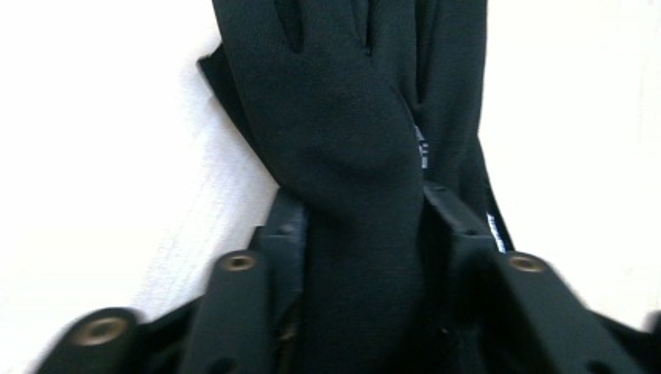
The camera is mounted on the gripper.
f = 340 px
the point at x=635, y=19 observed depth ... 169 mm
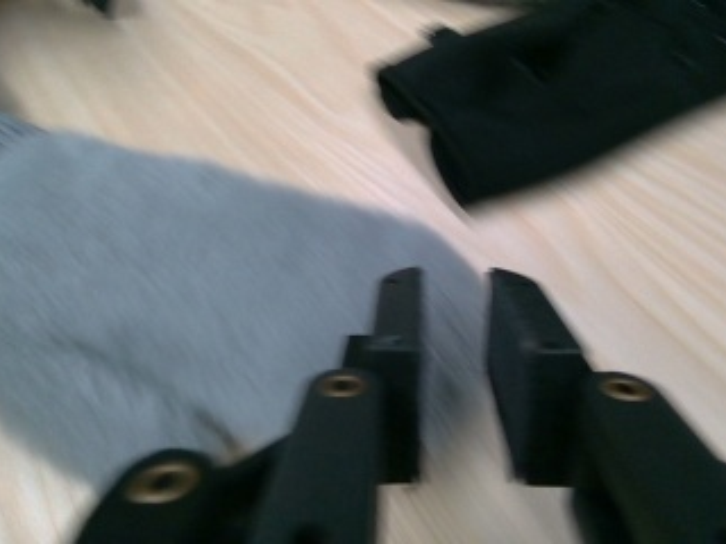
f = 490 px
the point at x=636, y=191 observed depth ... 178 mm
